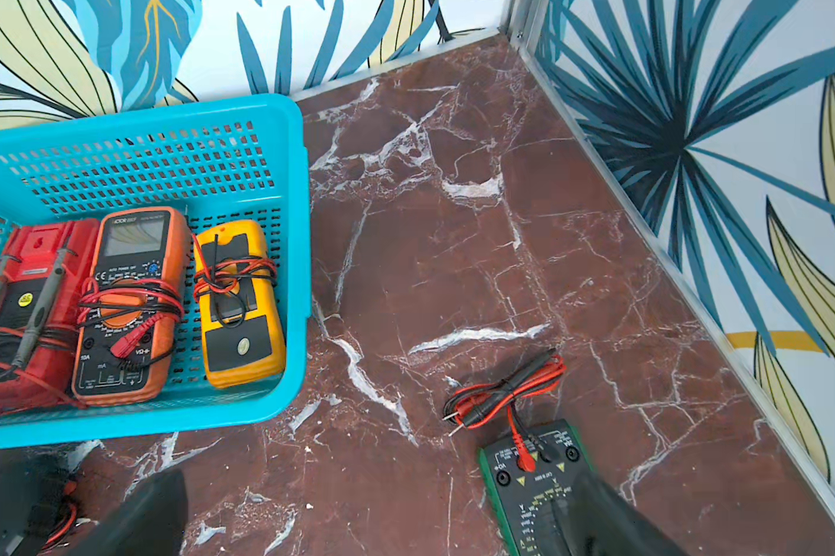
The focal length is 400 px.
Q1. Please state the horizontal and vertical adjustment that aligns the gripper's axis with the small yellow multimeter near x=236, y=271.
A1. Left: 12.6 cm; down: 8.1 cm.

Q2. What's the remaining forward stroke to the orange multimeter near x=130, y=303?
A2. ~23.8 cm.

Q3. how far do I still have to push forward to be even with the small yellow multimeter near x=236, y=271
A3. ~26.2 cm.

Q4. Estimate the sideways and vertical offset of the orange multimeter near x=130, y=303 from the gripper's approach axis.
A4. Left: 21.6 cm; down: 9.8 cm.

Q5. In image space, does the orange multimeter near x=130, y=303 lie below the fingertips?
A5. No.

